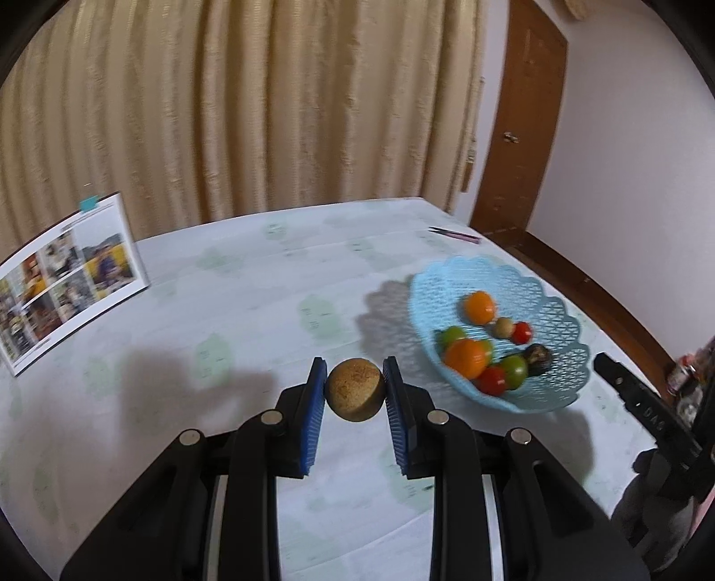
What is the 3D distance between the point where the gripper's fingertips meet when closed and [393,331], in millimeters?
165

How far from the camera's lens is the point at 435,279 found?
0.300 metres

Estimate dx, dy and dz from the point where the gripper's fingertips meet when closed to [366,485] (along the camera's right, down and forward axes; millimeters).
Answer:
(9, 104, 35)

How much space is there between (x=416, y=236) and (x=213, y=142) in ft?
1.897

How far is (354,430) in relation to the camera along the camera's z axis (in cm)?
20.1

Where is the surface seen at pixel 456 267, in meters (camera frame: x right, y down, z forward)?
(0.123, -0.033, 0.316)

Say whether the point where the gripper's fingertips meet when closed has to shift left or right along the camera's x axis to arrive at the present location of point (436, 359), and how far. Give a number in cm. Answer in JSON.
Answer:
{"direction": "right", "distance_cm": 6.4}

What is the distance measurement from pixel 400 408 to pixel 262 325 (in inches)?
8.99

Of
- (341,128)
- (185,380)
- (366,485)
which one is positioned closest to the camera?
(366,485)

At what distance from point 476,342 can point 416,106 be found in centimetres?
97.0

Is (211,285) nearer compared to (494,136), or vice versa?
(211,285)

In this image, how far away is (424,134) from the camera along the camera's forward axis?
902 mm

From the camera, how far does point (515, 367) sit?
22.0 cm

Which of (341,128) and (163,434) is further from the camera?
(341,128)

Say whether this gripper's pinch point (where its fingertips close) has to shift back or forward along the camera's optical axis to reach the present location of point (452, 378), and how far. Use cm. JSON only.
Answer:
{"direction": "forward", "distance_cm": 6.6}

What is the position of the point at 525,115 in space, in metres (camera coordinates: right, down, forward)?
(1.145, -1.195, 1.271)

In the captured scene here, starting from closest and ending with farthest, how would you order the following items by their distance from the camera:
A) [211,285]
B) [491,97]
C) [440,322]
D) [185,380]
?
[185,380]
[440,322]
[211,285]
[491,97]

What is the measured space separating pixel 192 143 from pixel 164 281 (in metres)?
0.505

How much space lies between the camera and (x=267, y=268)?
35.7cm

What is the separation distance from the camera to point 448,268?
12.31 inches

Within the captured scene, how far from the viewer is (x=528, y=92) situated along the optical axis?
1149mm

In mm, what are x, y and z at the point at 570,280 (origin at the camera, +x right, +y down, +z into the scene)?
(1922, -125, 1877)

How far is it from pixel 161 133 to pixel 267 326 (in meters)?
0.624

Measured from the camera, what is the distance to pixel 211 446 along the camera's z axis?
66mm

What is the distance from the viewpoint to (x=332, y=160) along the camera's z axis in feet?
2.684

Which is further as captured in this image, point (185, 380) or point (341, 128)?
point (341, 128)

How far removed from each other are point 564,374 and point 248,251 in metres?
0.437
